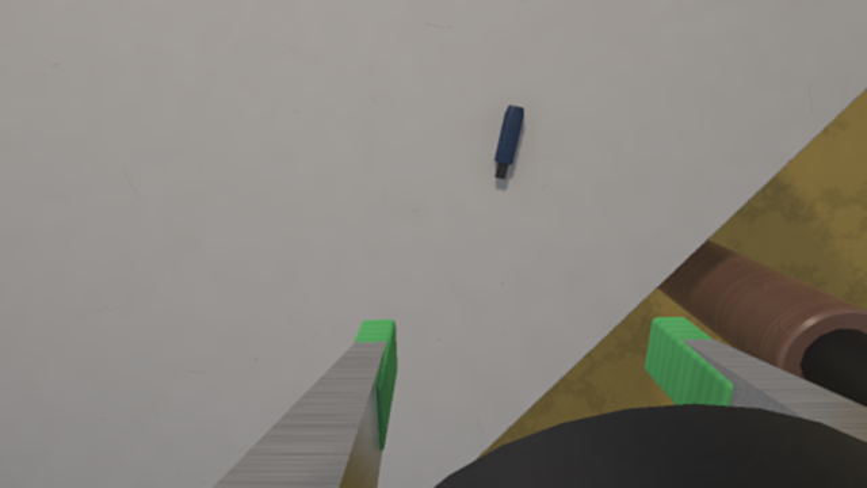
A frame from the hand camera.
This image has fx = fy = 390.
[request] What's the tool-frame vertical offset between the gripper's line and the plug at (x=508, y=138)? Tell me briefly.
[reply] Around 51 mm up, I think.
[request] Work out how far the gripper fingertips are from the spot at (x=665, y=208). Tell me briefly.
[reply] About 267 mm.
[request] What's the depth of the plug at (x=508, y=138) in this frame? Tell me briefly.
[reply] 291 mm or so.
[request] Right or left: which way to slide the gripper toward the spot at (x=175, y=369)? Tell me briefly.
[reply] Hmm, left.
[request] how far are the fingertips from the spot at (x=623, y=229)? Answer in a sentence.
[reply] That's about 251 mm.
